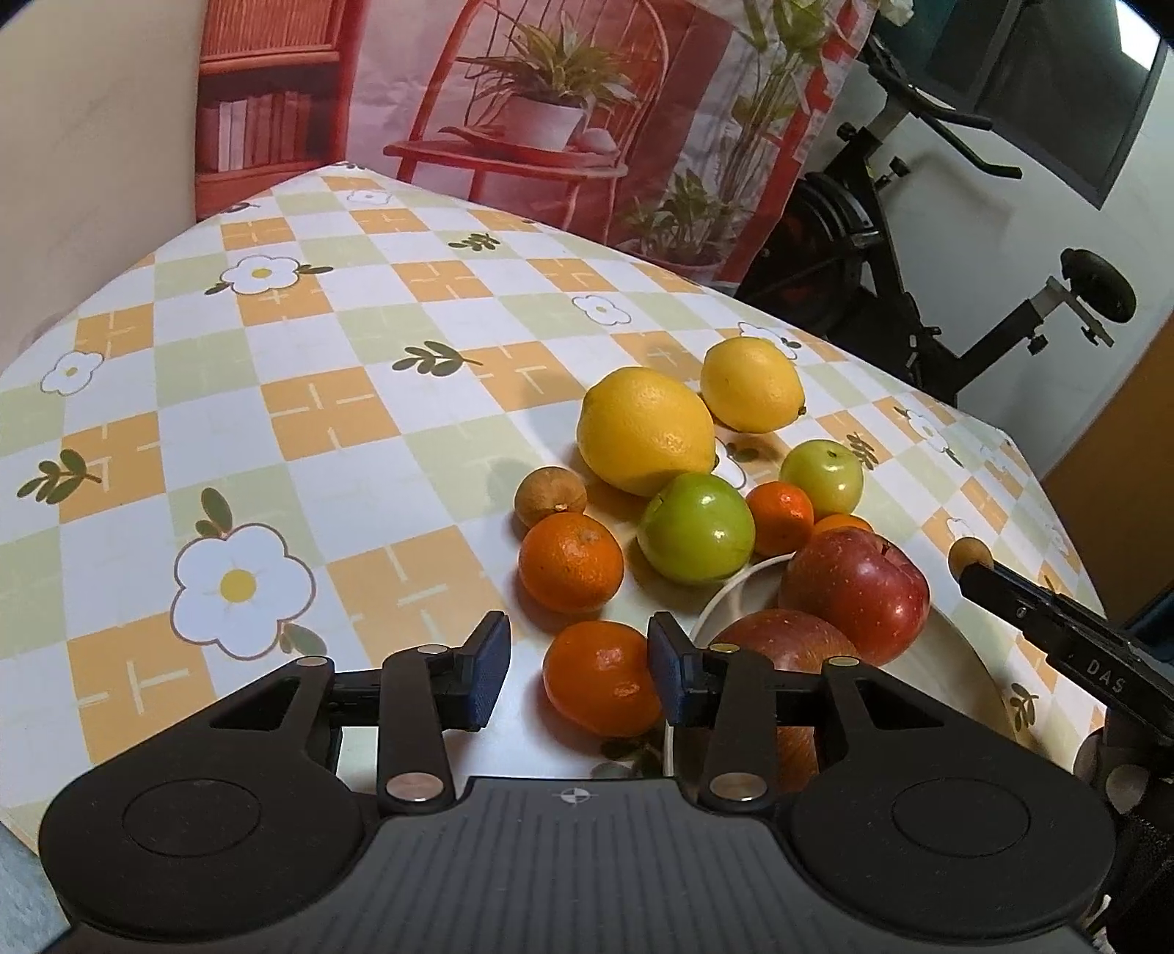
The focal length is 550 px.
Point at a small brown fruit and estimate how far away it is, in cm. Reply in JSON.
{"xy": [548, 492], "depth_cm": 21.5}
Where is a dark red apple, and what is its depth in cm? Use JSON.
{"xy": [850, 577], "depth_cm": 18.2}
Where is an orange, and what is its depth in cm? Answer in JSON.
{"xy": [596, 677], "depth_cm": 14.7}
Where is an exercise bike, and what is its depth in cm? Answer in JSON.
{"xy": [833, 227], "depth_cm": 114.5}
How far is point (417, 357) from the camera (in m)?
0.286
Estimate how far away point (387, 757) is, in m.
0.067
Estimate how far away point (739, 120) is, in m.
0.912
